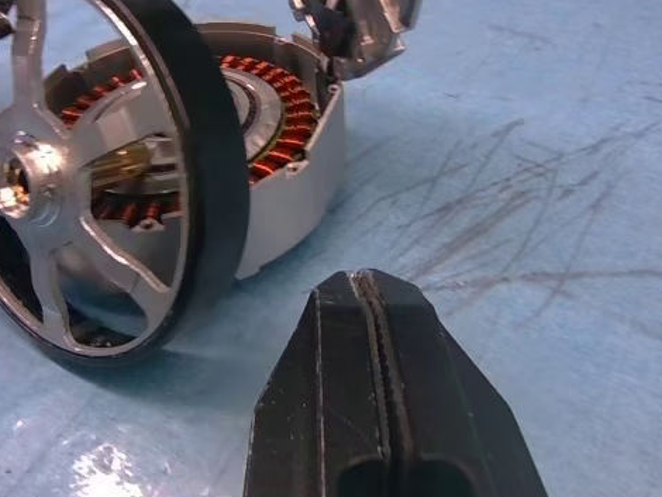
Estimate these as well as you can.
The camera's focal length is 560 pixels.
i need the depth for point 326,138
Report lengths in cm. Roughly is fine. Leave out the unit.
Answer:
13
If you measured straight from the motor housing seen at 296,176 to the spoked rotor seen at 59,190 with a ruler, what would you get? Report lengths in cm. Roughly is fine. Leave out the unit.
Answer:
5
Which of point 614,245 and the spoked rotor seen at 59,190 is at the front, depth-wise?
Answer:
spoked rotor seen at 59,190
